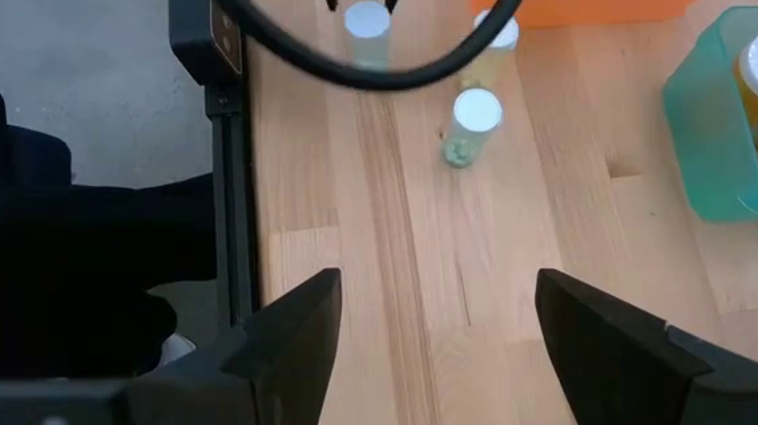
**Relative move from jaws to the bottle at x=478, y=108? Tell me briefly.**
Looks like 28 mm right, 26 mm up and 150 mm forward.

**Is the white cap at x=365, y=17 on the gripper's right or left side? Tell me briefly.**
Left, that's it.

**Self-check: in my camera frame, up or down to aim at the white cap at x=365, y=17? Tell me briefly.**
Up in the wrist-cam view.

